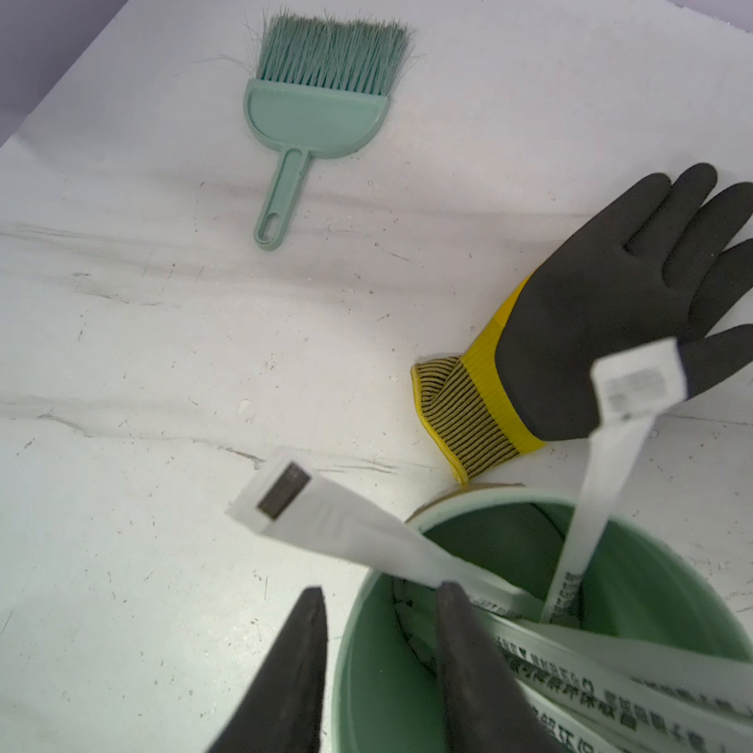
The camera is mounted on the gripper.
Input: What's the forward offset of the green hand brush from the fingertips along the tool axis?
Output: Around 323 mm
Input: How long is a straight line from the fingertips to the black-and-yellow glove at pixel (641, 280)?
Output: Around 242 mm
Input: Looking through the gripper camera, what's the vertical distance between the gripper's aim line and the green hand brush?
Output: 112 mm up
